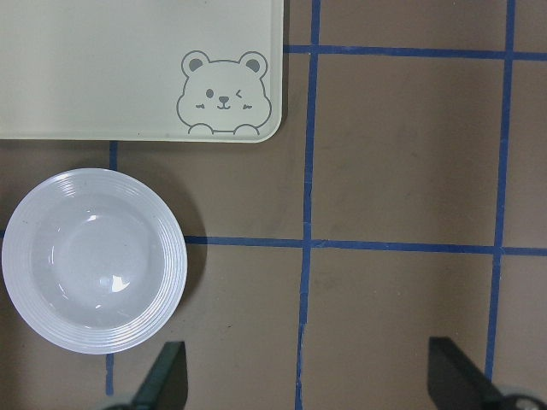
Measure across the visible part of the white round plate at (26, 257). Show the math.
Real size ≈ 22.4 cm
Opposite edges: (94, 168), (94, 354)
Size in pixels = 354 − 168 = 186 px
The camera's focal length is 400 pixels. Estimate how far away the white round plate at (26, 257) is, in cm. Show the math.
Distance from the camera = focal length × real size ÷ size in pixels = 400 × 22.4 ÷ 186 = 48.2 cm
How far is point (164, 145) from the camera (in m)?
0.49
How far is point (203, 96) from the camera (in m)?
0.49
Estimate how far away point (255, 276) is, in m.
0.50
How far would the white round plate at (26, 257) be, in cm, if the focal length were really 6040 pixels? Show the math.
Distance from the camera = focal length × real size ÷ size in pixels = 6040 × 22.4 ÷ 186 = 727.4 cm
